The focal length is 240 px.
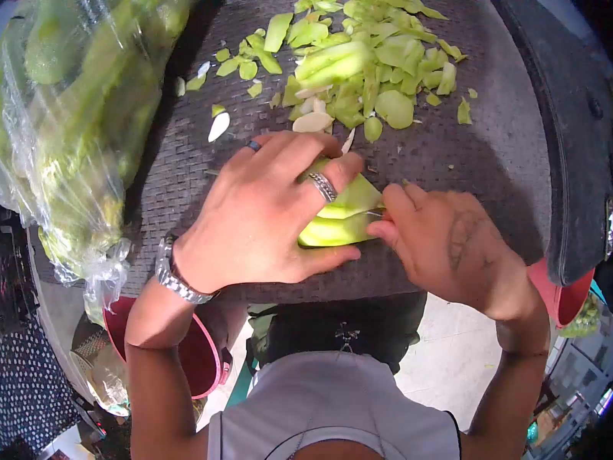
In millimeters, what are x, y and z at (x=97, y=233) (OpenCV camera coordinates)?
(-258, 5, 209)

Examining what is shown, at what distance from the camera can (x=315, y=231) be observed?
0.179 metres

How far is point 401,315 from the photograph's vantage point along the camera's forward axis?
1.561 feet

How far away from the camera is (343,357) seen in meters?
0.364

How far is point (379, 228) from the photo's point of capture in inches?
8.11

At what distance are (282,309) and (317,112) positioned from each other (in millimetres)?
378

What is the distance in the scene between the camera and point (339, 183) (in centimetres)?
15.0

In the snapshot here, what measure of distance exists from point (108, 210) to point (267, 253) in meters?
0.212

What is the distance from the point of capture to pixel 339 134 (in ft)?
0.834

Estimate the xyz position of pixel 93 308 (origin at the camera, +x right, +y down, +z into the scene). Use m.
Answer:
(-1.113, 0.426, 0.818)

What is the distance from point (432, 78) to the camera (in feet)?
0.721

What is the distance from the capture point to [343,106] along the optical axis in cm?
23.1

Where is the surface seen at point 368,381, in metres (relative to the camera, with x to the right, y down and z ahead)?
(0.097, 0.224, 0.293)

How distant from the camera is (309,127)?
0.815ft

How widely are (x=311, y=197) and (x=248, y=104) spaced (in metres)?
0.185
